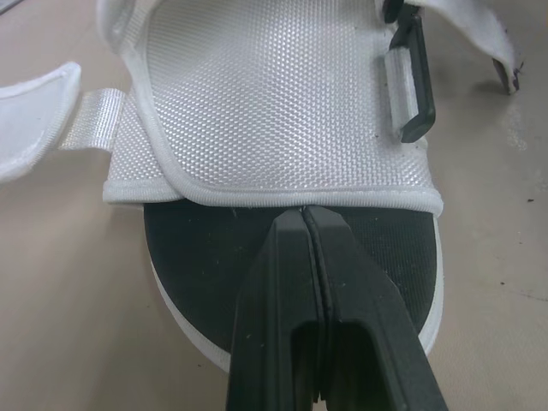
[request] Let me check the distance from the surface at (11, 115) to the surface at (303, 253). Reply in plain English.
[reply] I get 0.134 m.
[request] Check if the surface at (303, 253) is closer to camera than the surface at (152, 378). (Y/N)
[reply] Y
[request] What's the depth of the surface at (247, 187) in this frame? Reply in plain English.
[reply] Its depth is about 0.102 m.
[request] State how much farther from the camera the surface at (11, 115) is than the surface at (511, 269). Reply in plain English.
[reply] The surface at (11, 115) is 0.032 m farther back.
[request] If you measured straight from the surface at (247, 187) to the surface at (332, 165) with a ruler, what would you get? Reply in plain English.
[reply] Somewhere around 0.026 m.
[request] The surface at (360, 50) is less than 0.05 m from camera, true? (Y/N)
[reply] N
[request] What depth would a depth sensor at the camera report for the surface at (332, 165)? Reply in plain English.
[reply] It's about 0.100 m away.
